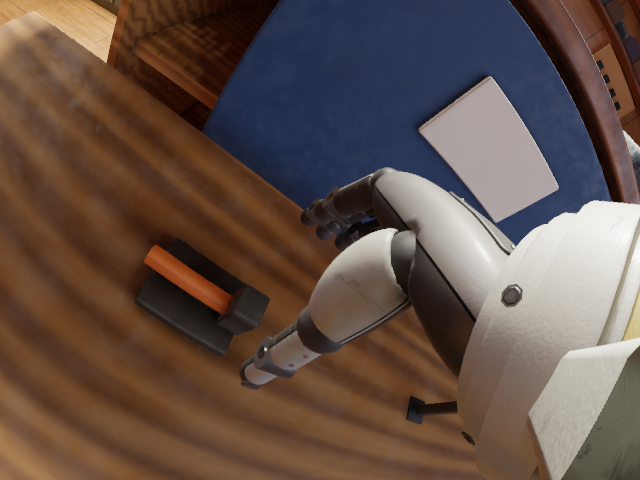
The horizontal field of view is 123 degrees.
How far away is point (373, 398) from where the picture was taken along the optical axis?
0.36 metres

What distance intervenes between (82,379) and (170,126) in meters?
0.31

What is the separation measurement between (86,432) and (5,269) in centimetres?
16.2

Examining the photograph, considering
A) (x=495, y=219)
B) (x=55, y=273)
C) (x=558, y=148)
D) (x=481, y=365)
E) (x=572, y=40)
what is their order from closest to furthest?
(x=481, y=365) → (x=55, y=273) → (x=572, y=40) → (x=558, y=148) → (x=495, y=219)

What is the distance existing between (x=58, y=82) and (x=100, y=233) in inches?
9.45

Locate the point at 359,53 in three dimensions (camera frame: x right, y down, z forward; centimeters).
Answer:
(5.9, -27.6, 37.8)

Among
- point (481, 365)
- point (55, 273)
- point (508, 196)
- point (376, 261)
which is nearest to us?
point (481, 365)

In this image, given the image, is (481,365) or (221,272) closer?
(481,365)

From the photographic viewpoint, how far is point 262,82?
0.45 meters

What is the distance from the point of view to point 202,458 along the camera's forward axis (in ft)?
0.69

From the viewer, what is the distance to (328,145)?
1.692 feet

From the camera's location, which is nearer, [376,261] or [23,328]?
[376,261]

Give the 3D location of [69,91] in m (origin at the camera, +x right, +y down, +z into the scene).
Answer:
(-0.325, -0.193, 0.253)

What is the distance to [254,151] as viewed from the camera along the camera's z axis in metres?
0.57

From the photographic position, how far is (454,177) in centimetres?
48.6

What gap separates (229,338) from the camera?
26.9 cm

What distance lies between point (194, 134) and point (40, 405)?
36.0cm

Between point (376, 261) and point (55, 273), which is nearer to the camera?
point (376, 261)

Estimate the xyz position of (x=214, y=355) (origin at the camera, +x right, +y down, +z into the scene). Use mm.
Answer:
(-104, 114, 265)

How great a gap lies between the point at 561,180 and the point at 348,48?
43.4cm

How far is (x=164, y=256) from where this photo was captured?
0.23 metres

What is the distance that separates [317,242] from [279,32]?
0.33 metres

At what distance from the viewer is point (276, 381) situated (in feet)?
0.96
